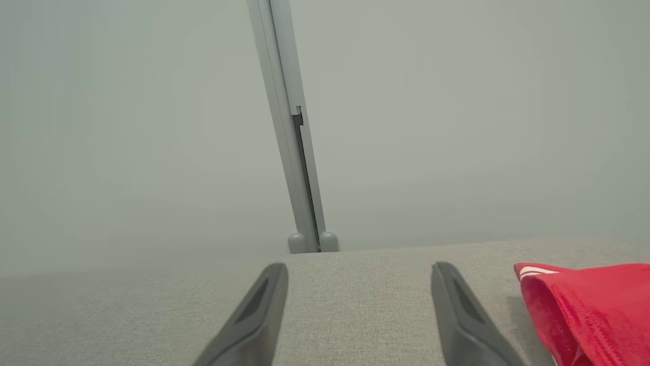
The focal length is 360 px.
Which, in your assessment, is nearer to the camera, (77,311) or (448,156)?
(77,311)

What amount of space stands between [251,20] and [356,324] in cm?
57.5

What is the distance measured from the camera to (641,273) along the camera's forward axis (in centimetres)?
23.3

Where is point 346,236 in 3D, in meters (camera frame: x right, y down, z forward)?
(0.045, 0.120, 0.792)

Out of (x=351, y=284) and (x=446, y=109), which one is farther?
(x=446, y=109)

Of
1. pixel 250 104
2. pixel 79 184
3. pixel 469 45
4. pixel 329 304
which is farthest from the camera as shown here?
pixel 79 184

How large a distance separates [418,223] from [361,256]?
0.35 metres

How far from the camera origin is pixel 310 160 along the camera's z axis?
2.451 feet

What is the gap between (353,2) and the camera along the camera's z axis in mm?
641

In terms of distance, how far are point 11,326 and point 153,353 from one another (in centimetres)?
21.5

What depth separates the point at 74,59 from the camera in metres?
0.75

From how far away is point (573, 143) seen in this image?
646 mm

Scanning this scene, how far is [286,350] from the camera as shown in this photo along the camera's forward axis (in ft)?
0.93

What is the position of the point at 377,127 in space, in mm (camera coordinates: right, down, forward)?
(99, -104, 700)

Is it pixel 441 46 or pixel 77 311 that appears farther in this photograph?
pixel 441 46

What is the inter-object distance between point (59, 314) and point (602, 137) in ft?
2.88

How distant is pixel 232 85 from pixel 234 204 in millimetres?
247

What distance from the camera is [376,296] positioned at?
0.34m

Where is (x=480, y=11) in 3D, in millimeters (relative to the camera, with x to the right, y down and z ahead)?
(255, -278, 610)

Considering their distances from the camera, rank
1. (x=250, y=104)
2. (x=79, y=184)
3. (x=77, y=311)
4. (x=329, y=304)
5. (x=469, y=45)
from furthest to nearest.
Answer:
(x=79, y=184) → (x=250, y=104) → (x=469, y=45) → (x=77, y=311) → (x=329, y=304)

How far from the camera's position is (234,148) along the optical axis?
30.06 inches

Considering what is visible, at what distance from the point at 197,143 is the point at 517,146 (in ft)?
2.08

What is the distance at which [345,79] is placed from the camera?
68.3 centimetres
